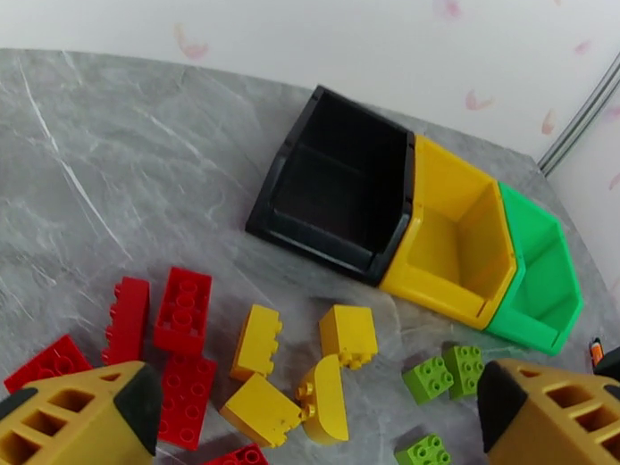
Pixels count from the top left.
Does the black bin located at [333, 202] lie to the right of the claw here? Answer in JSON.
Answer: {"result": true}
In comparison with the yellow container located at [452, 266], is the black bin located at [333, 202] positioned left or right in the photo? Answer in JSON.
Answer: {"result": "left"}
Keeping the green container located at [541, 305] where it is, which way must the black bin located at [333, 202] be moved to reach it, right or left? Answer in JSON.
Answer: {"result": "right"}
For the green container located at [541, 305], the stationary target, which direction must the light green lego located at [427, 381] be moved horizontally in the image? Answer in JSON.
Answer: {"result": "right"}
hey, quick one: if someone slid the black bin located at [333, 202] over to the light green lego located at [427, 381], would it be getting closer to the camera or farther from it? Answer in JSON.
Answer: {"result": "closer"}
quick one: in the image, would the black bin located at [333, 202] go down or up to get to the light green lego located at [427, 381]? Answer in JSON.
Answer: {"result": "down"}
